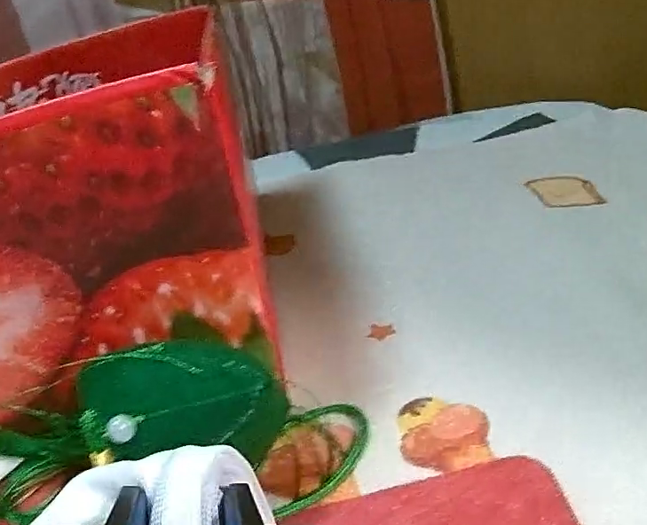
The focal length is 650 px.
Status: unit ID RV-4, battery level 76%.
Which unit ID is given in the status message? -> The unit ID is RV-4.
What's the distance to the green tasselled sachet at (188, 401) from the camera position? No need to be exact. Use a full sentence. -> The image puts the green tasselled sachet at (188, 401) at a depth of 18 cm.
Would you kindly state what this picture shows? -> The picture shows a green tasselled fabric item in front of a red strawberry-printed box on a pale patterned surface.
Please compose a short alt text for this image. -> A green tasselled ornament beside a red box with strawberry pictures.
how far apart the open strawberry box at (2, 276) and the green tasselled sachet at (188, 401)
No need to be exact. Use a full sentence. -> As the crow flies, the open strawberry box at (2, 276) to the green tasselled sachet at (188, 401) is 8 cm.
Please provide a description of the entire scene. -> A red box printed with strawberries stands on the left of a pale surface decorated with small printed motifs. In front of it is a green fabric item with a cord loop, a tassel and a pale bead, close to a white and black gripper at the bottom edge. A red area is visible in the lower part of the view, and striped and brown areas appear in the background.
Tell which is farther away: the point at (92, 72) or the open strawberry box at (2, 276). Use a full sentence. -> Between the point at (92, 72) and the open strawberry box at (2, 276), the object deeper in the scene is the point at (92, 72).
Work out how far the point at (620, 53) is from the camera's viewpoint. No need to be exact. Use a full sentence. -> The point at (620, 53) appears at a camera distance of 59 cm.
